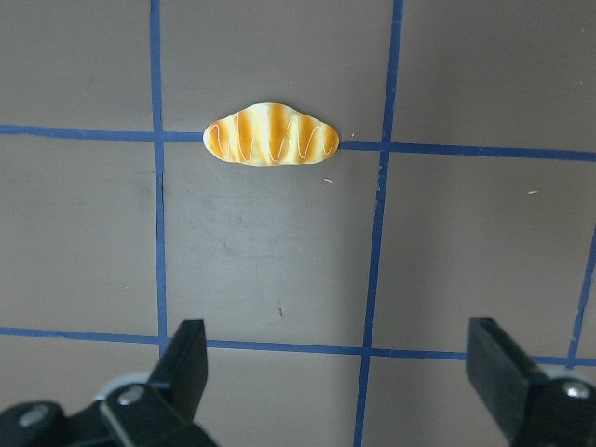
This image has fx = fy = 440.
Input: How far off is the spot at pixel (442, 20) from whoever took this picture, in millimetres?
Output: 423 mm
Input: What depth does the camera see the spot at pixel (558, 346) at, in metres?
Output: 0.502 m
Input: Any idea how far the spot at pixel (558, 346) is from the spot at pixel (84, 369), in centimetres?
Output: 56.0 cm
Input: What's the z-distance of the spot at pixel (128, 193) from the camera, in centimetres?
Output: 47.1 cm
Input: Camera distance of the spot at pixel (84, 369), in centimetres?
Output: 52.3 cm
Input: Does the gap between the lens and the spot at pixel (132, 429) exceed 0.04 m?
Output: yes
